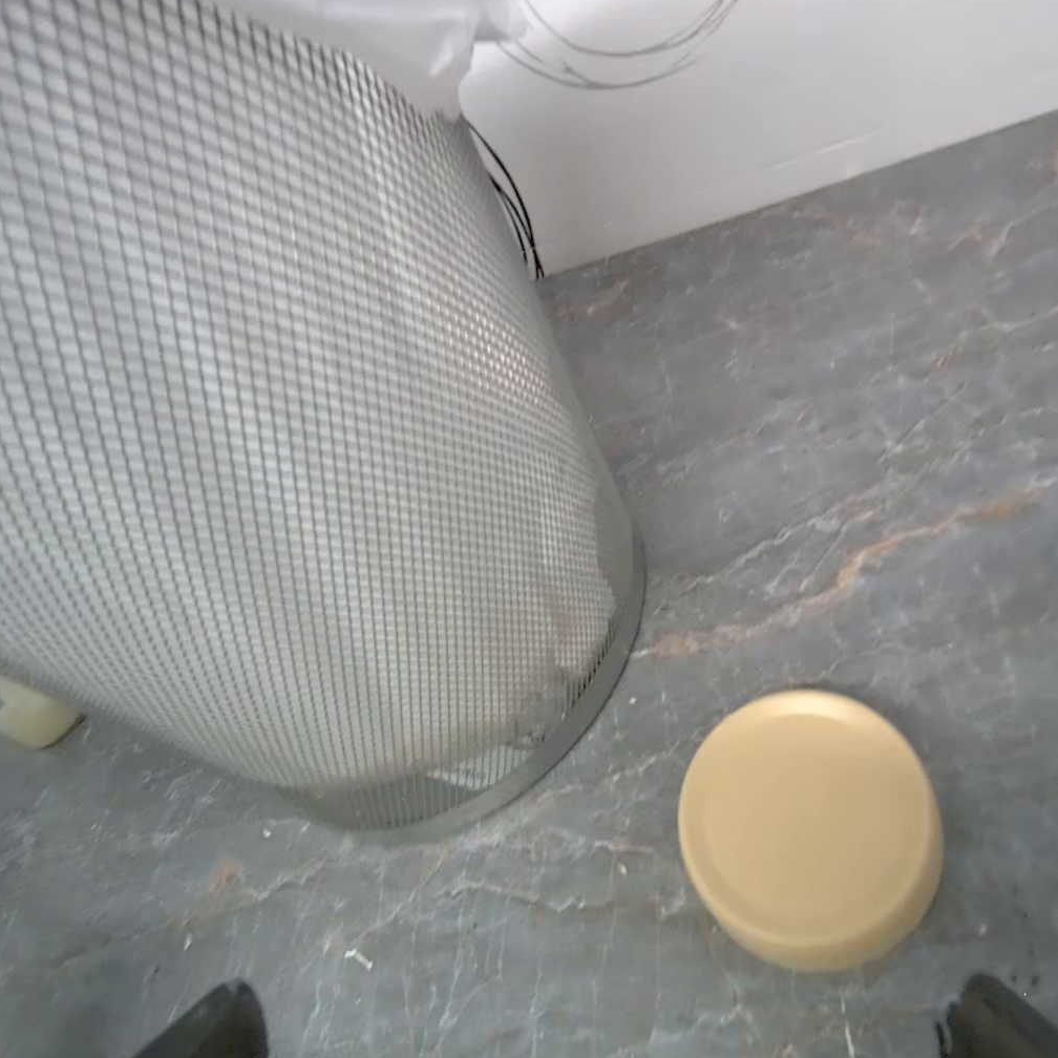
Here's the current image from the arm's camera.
**Question:** Check whether the width of the tan lid at (807, 805) is under 0.1 metres.
**Answer:** Yes

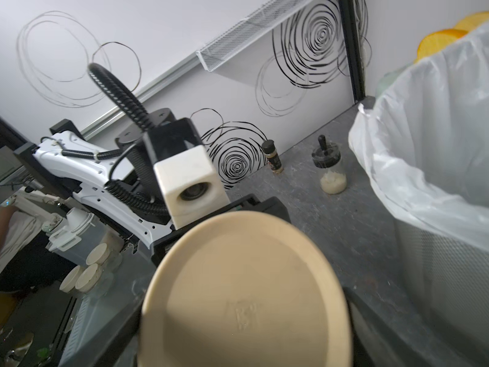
**Question:** Check whether the width of the jar at (326, 156) is under 0.11 metres.
**Answer:** Yes

